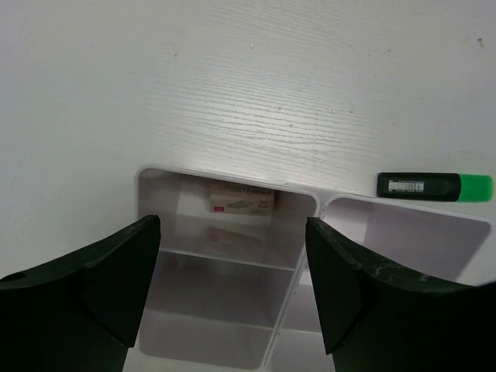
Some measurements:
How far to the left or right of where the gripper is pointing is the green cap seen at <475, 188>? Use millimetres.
right: 223
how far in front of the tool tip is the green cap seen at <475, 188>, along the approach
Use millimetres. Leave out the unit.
98
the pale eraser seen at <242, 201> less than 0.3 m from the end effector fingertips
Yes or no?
Yes.
